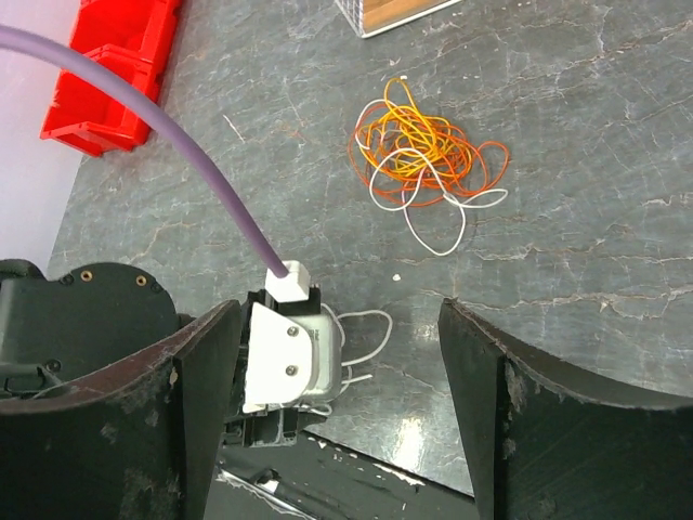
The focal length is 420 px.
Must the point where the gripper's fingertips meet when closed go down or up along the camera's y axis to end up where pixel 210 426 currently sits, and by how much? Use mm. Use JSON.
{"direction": "down", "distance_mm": 28}

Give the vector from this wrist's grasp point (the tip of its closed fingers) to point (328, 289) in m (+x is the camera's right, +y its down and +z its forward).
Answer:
(-0.013, 0.009, 0.255)

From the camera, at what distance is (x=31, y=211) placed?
2.424ft

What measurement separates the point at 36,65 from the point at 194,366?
2.862 ft

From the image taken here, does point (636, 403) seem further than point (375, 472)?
No

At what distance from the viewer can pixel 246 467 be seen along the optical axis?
402 mm

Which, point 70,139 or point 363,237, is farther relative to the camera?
point 70,139

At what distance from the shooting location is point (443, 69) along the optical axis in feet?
1.30

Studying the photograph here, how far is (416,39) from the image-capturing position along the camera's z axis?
1.384ft

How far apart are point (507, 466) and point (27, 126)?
900 millimetres

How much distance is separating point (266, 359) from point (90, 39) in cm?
74.3

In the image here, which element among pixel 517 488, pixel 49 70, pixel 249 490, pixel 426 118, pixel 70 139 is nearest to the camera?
pixel 517 488

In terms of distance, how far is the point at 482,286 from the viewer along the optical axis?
33.2 cm

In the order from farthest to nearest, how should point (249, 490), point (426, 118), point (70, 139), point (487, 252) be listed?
point (70, 139) > point (249, 490) > point (426, 118) > point (487, 252)

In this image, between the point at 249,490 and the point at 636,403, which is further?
the point at 249,490

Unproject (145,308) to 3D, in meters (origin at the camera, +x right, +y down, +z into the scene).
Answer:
(-0.090, 0.021, 0.190)

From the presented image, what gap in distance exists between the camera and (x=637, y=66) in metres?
0.31

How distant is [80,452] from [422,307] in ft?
1.02

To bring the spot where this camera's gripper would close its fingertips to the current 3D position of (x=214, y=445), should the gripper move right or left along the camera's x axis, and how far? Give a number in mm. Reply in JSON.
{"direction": "left", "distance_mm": 35}

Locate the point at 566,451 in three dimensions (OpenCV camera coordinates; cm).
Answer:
(3.6, 3.1, 6.7)

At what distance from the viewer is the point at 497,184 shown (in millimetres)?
345

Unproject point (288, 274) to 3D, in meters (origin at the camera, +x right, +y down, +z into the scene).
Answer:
(-0.029, 0.007, 0.216)

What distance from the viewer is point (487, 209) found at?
0.34 m

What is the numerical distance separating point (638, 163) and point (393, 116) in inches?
7.70

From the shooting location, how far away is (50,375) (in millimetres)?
167

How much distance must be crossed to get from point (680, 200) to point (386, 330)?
0.23 metres

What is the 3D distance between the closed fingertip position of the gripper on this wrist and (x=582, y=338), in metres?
0.22
